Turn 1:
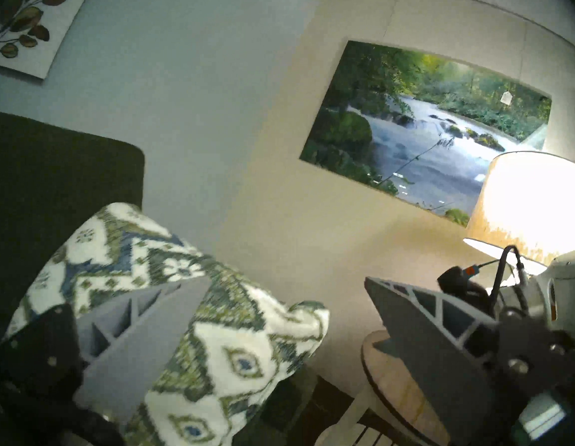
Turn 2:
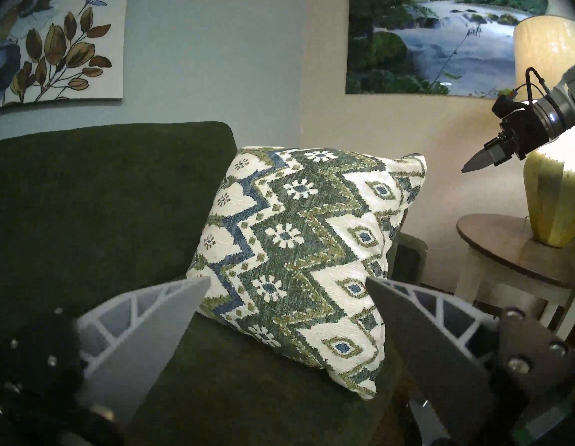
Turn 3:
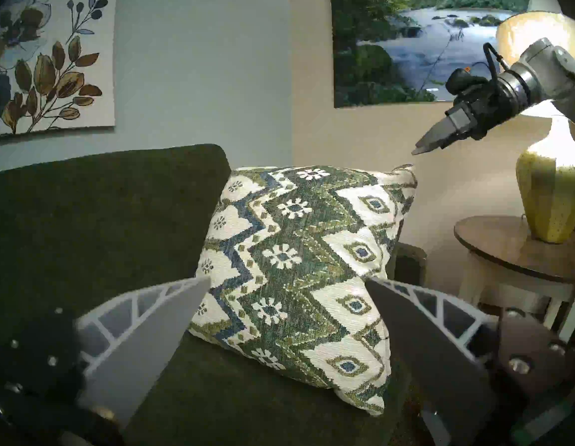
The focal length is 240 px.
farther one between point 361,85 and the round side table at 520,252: point 361,85
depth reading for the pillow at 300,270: 367 mm
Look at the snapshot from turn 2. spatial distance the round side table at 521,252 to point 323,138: 1318 mm
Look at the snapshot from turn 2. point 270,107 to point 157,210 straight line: 1092 mm
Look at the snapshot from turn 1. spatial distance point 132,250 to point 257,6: 1372 mm
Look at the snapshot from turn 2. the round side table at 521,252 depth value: 628 mm
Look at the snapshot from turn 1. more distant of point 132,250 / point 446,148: point 446,148
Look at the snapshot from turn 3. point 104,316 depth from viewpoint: 67 mm
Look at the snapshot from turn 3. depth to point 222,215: 471 mm
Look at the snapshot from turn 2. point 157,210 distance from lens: 614 mm
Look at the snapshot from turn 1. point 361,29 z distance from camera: 1307 mm
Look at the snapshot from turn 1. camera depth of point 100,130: 788 mm
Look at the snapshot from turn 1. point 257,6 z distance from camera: 1061 mm
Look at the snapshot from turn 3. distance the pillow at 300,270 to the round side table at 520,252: 739 mm
